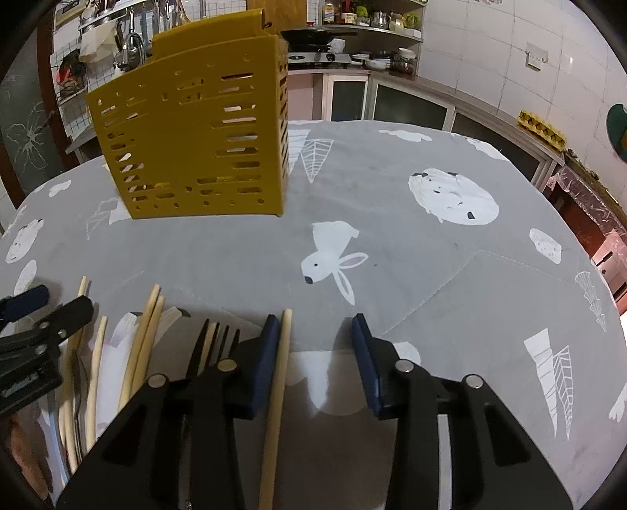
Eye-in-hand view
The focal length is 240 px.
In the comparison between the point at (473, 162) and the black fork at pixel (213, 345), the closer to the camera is the black fork at pixel (213, 345).
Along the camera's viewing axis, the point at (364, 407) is ninety-seven millimetres out.
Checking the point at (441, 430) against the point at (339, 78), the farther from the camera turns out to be the point at (339, 78).
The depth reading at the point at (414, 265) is one hundred fifty-two millimetres.
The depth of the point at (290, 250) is one hundred fifty-eight millimetres.
